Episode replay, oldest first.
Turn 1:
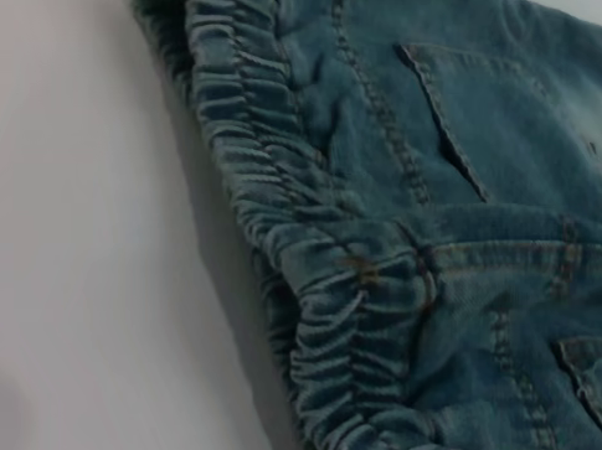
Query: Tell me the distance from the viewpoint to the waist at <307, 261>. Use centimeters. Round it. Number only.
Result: 23
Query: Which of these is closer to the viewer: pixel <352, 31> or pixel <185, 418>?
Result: pixel <185, 418>
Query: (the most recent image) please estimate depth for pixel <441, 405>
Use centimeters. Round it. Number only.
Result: 25
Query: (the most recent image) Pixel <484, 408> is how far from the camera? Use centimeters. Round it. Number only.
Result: 26
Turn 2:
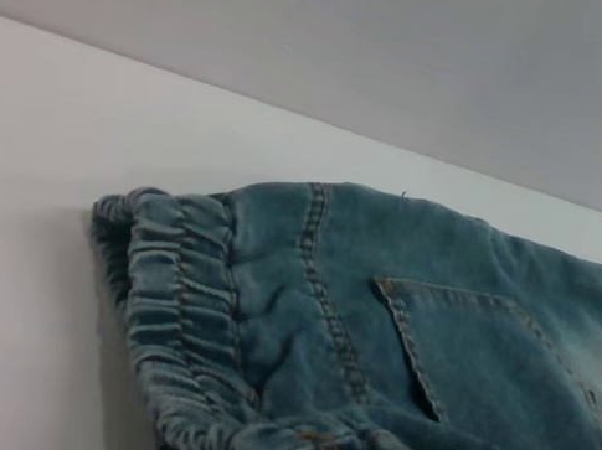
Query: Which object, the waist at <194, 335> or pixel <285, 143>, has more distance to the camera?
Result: pixel <285, 143>
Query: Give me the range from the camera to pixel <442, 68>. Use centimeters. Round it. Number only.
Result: 45
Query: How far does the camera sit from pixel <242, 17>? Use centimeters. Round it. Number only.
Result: 39
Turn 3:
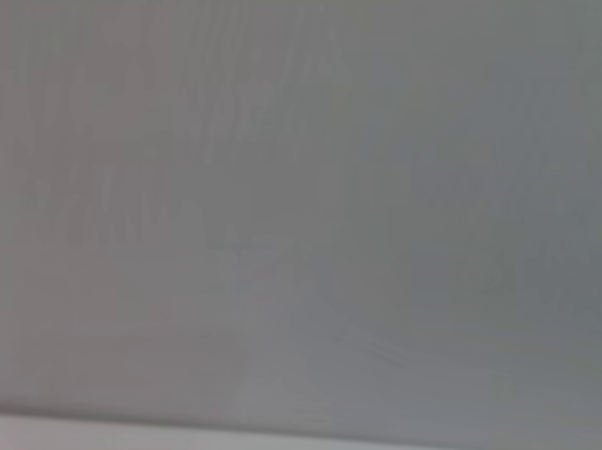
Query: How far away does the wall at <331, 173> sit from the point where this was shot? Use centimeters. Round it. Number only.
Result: 28
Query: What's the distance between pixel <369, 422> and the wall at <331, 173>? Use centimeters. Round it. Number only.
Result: 14
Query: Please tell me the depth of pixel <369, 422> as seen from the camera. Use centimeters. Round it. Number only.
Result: 36
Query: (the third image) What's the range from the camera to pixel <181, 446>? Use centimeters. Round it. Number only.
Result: 35
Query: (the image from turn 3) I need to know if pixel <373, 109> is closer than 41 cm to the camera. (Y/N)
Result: Y.
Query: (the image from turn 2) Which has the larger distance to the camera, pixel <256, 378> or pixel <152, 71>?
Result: pixel <152, 71>
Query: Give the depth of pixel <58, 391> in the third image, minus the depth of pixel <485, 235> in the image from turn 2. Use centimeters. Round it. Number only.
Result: -11
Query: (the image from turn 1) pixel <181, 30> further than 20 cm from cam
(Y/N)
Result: Y.
